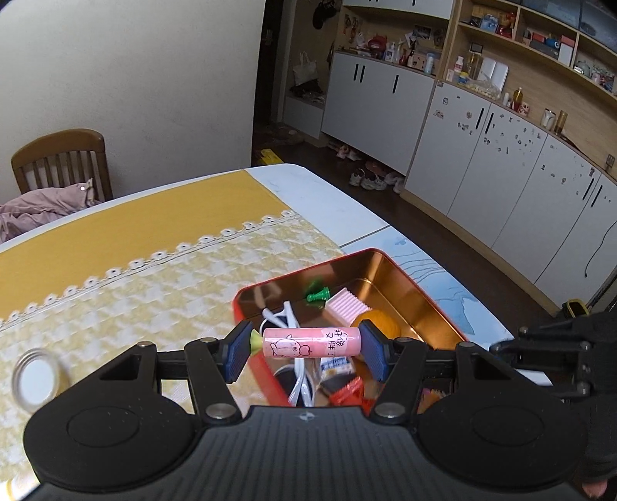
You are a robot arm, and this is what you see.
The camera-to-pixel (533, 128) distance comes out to 46 inches.
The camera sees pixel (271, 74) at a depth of 103 inches.
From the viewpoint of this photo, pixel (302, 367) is 9 inches away.
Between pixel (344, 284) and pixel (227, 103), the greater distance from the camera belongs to pixel (227, 103).
